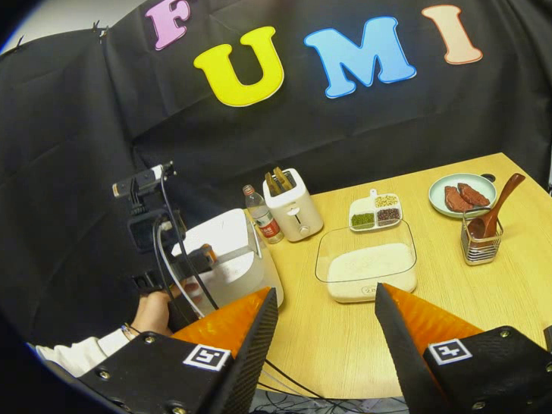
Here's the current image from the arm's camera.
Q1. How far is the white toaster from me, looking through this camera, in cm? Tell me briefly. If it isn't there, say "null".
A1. 68.0cm, roughly.

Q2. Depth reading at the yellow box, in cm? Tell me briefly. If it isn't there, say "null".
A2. null

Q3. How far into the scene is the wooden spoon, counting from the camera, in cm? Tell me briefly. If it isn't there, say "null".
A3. Its depth is about 32.3cm.

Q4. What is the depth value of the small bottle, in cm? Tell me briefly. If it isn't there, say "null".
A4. Its depth is about 74.3cm.

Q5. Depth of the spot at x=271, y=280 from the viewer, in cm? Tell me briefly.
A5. It's roughly 54.1cm from the lens.

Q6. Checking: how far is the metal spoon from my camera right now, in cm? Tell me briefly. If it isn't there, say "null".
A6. null

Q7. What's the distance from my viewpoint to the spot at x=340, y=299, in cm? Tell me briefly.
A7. Depth: 47.8cm.

